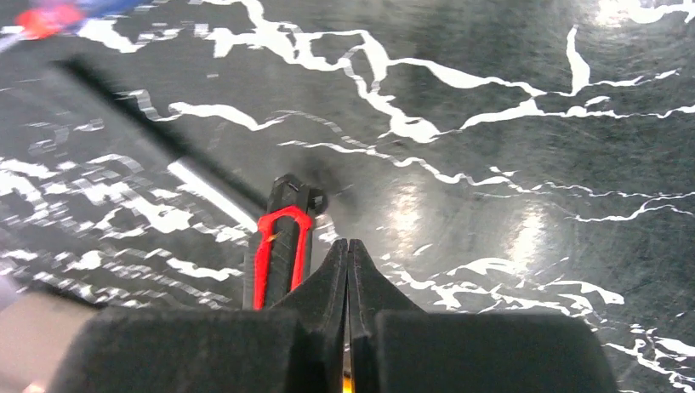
The straight-line distance between the point at <227, 138> and the red knife @ <279, 244> is 70 mm.
Comparing the red knife @ <279, 244> with the point at <614, 145>, the nearer to the camera is the point at <614, 145>.
The estimated depth of the point at <45, 221> from the camera is 326 mm.
The estimated depth of the point at <348, 281> from the camera is 99 mm.
